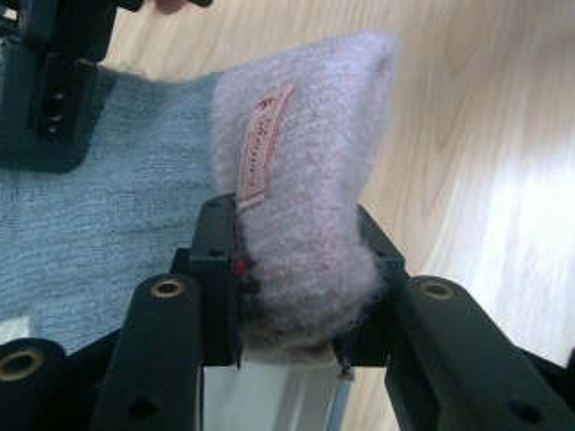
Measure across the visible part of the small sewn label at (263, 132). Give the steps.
Actual span ≈ 3.0 cm
Opposite edges: (244, 207), (275, 90)
Span in the image = √((275 − 244)² + (207 − 90)²) = 121 px
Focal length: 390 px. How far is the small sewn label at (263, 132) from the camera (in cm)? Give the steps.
Depth = focal length × actual span ÷ span in the image = 390 × 3.0 ÷ 121 = 9.7 cm
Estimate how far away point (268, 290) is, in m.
0.085
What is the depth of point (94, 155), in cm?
12.6
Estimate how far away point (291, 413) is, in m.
0.228
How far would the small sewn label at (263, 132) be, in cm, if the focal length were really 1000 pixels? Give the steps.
Depth = focal length × actual span ÷ span in the image = 1000 × 3.0 ÷ 121 = 24.8 cm
